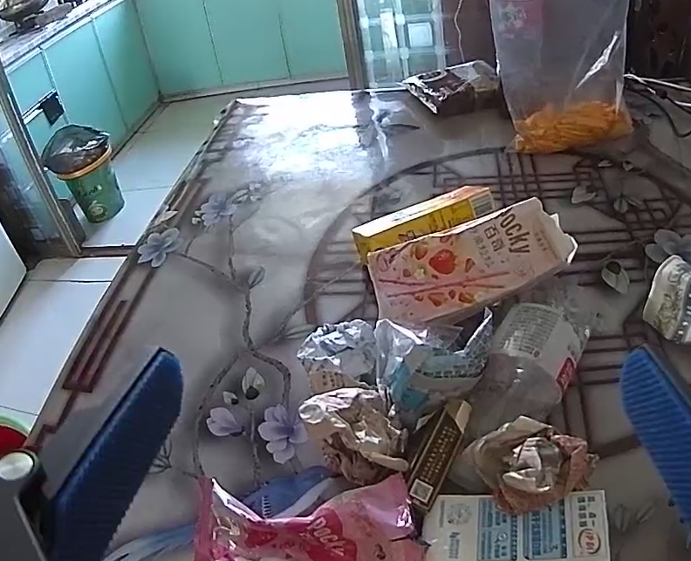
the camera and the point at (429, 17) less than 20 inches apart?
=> No.
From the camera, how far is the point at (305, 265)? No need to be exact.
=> Approx. 22 inches.
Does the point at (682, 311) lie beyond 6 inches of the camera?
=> Yes.
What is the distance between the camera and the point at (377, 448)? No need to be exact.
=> Approx. 12 inches.
